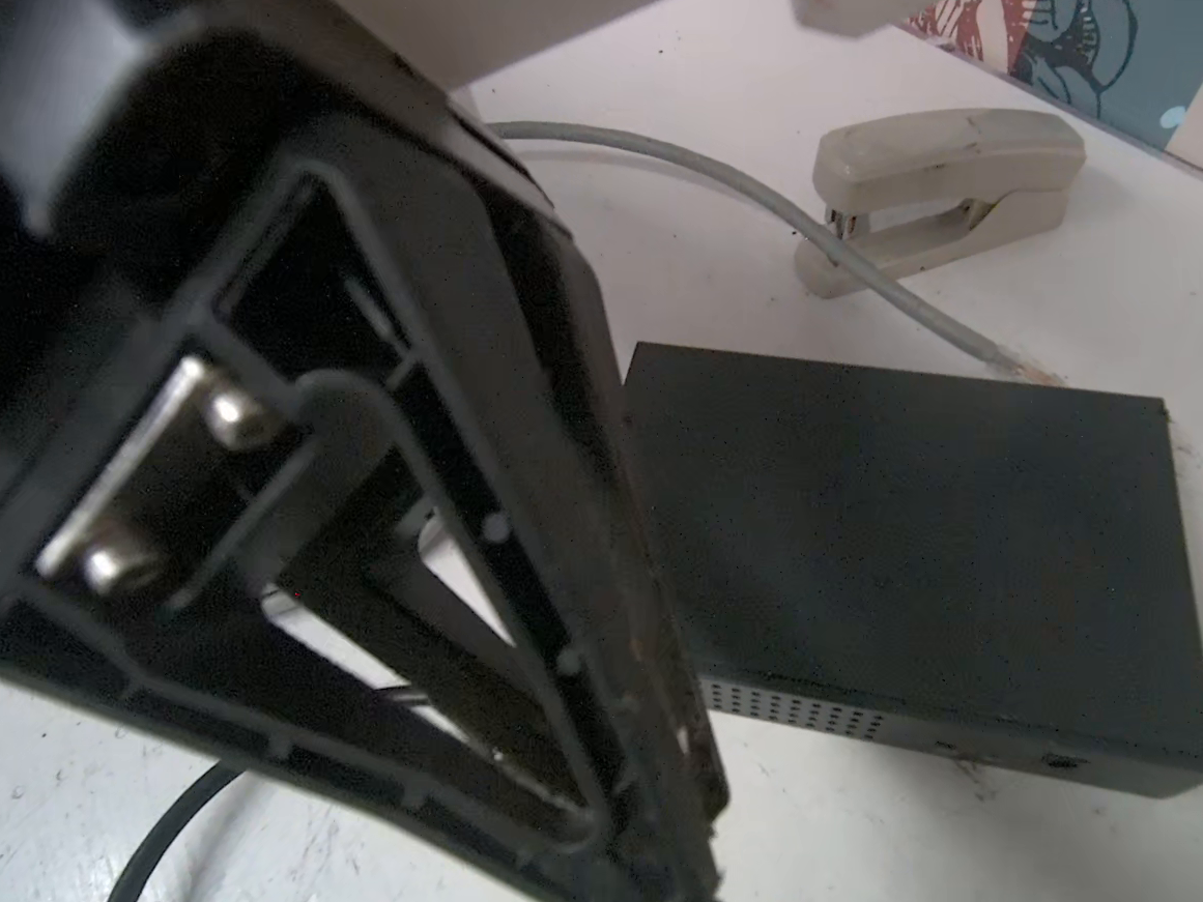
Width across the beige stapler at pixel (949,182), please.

5.0 cm

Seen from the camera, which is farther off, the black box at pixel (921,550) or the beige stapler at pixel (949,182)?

the beige stapler

